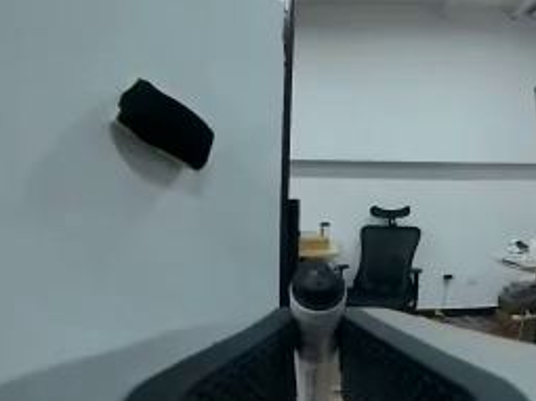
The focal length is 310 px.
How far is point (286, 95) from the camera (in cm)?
57.6
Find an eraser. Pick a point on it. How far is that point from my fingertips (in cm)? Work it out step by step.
Where the fingertips would meet: pixel (338, 301), depth ≈ 11.0 cm
Eraser: pixel (165, 124), depth ≈ 31.5 cm
Ahead = object depth - fingertip depth = 31.5 - 11.0 = 20.5 cm
Right of the fingertips ≈ -16.8 cm
Down from the fingertips ≈ -8.7 cm
Distance = √(ahead² + right² + down²) = √(20.5² + (-16.8)² + (-8.7)²) = 27.9 cm
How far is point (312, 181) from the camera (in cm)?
296.2
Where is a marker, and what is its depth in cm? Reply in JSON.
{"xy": [314, 349], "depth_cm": 10.2}
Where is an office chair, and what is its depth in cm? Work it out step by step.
Location: (385, 255)
Edge pixels: (359, 254), (412, 259)
Span in pixels = √((412 - 359)² + (259 - 254)²) = 53 px
Actual span ≈ 44.1 cm
Depth = focal length · actual span / span in pixels = 310 · 44.1 / 53 = 257.9 cm
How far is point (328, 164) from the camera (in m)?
2.97
